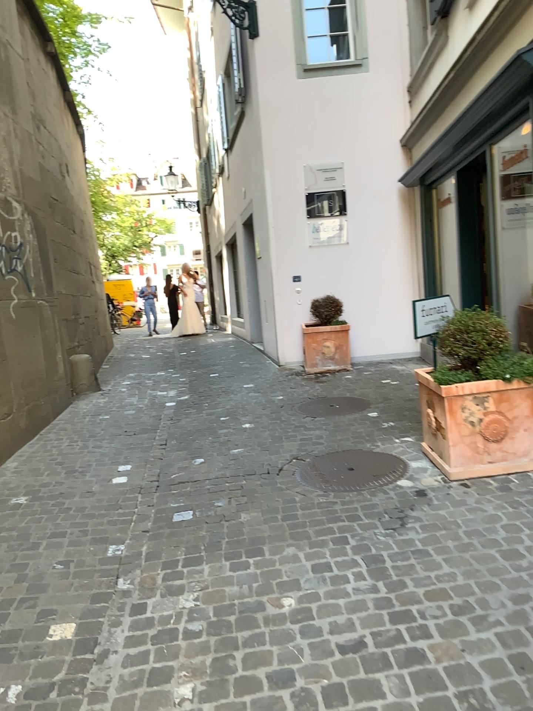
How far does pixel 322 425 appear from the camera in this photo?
4.82 m

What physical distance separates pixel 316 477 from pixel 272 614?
4.60ft

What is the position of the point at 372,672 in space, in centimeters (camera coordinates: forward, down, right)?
(196, 105, 35)

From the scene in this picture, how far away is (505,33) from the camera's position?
3.96 metres

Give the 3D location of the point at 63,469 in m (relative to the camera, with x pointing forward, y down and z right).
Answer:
(4.18, 0.82, -1.44)

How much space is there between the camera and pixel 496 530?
277cm

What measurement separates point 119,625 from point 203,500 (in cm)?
119

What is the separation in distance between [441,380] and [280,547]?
4.43 feet

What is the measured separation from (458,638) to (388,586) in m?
0.40

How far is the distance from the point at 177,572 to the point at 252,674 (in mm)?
794

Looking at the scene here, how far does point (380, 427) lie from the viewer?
456 centimetres

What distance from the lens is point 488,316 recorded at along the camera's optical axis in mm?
3543

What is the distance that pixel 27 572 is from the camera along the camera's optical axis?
2.80 m

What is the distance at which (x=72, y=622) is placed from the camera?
2.41 metres

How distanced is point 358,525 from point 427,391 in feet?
3.20

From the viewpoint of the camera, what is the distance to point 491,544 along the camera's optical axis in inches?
104

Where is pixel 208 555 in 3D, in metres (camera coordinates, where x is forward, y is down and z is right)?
(2.84, 0.97, -0.28)

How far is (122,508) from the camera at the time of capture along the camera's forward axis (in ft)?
11.4
